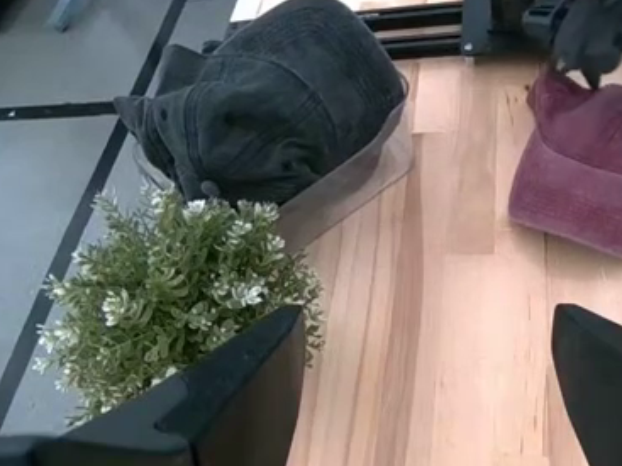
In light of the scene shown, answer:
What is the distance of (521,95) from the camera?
597 mm

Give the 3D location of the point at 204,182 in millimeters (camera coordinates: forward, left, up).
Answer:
(499, 91, 45)

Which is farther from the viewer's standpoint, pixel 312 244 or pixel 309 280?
pixel 312 244

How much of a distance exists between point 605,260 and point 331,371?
0.273 metres

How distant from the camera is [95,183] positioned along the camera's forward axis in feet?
6.975

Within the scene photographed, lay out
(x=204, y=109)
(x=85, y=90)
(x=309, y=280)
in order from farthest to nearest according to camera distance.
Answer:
(x=85, y=90) > (x=204, y=109) > (x=309, y=280)

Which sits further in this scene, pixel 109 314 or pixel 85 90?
pixel 85 90

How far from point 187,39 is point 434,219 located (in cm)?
214.8

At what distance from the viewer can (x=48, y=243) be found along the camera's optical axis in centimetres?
203.6

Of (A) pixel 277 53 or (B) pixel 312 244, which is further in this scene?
(B) pixel 312 244

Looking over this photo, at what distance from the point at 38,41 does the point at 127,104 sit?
2606mm

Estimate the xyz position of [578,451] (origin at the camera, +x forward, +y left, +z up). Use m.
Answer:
(0.405, -0.211, -0.173)

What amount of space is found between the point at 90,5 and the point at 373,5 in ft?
8.137

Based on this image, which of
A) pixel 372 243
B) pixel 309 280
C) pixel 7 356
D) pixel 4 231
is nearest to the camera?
pixel 309 280

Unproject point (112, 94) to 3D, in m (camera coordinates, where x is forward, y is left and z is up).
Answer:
(2.388, 0.807, 0.574)

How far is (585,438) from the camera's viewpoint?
0.087 m

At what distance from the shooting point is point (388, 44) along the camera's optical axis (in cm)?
68.3

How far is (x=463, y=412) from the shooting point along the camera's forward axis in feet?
1.474

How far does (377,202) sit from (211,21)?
2129 mm

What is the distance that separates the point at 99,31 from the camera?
2.666m

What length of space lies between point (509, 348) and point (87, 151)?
2086mm

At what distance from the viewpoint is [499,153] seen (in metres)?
0.567

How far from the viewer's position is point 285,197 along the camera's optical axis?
1.675 ft
